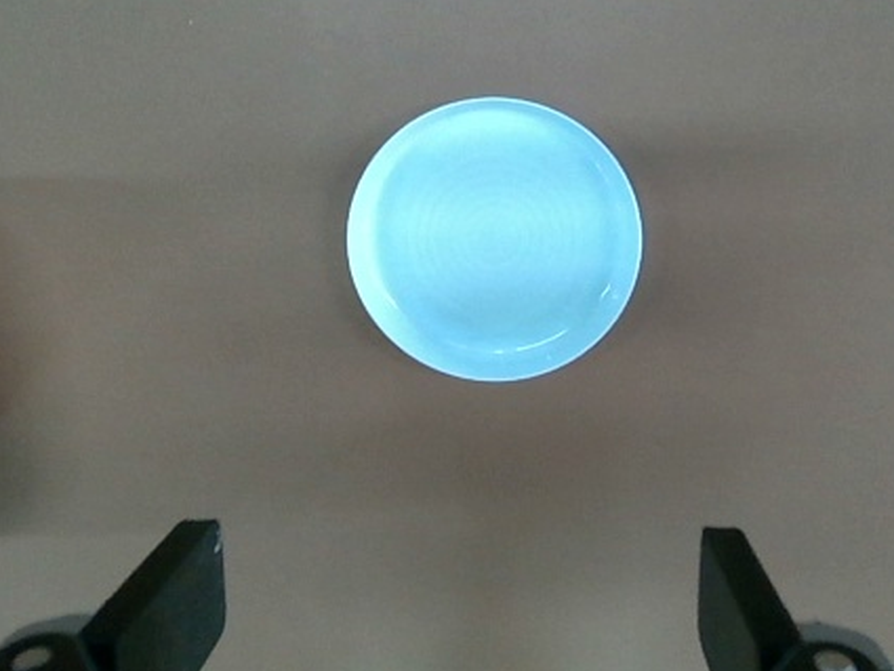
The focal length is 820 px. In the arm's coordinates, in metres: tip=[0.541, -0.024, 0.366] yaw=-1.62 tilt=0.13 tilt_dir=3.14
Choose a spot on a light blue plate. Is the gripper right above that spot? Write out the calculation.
Light blue plate: at (497, 234)
Going straight down, the gripper lands at: (496, 202)
Error right in the image ≈ 0.000 m
Error up in the image ≈ -0.021 m
Image right, in the arm's axes = (cos(yaw), sin(yaw)) = (cos(-1.62), sin(-1.62)) = (-0.049, -0.999)
Image up, in the arm's axes = (-sin(yaw), cos(yaw)) = (0.999, -0.049)
Move = error right · image right + error up · image up = 0.000 · (-0.049, -0.999) + (-0.021) · (0.999, -0.049) = (-0.021, 0.001) m
Goal = tip + move = (0.541, -0.024) + (-0.021, 0.001) = (0.520, -0.023) m
Length of the move = √((-0.021)² + 0.001²) = 0.021 m
Lined up (within 0.02 m)? 0.021 ≥ 0.02, so no
